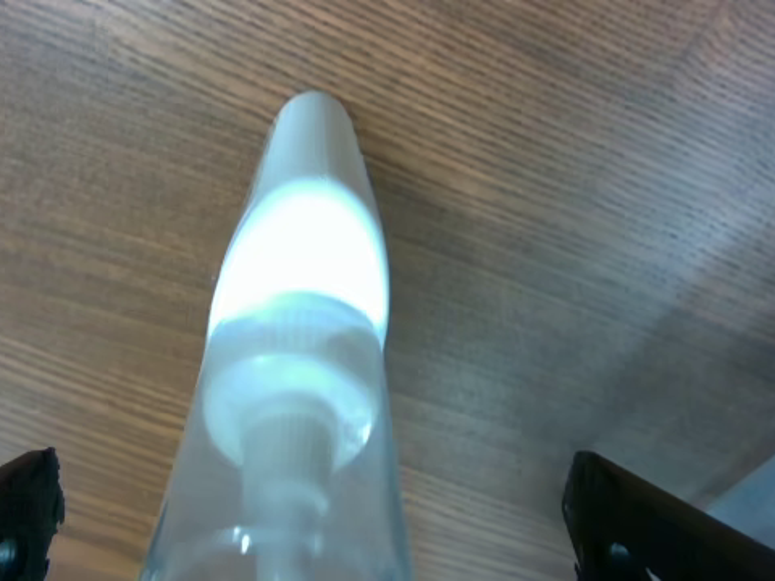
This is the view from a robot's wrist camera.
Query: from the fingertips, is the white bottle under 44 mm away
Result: Yes
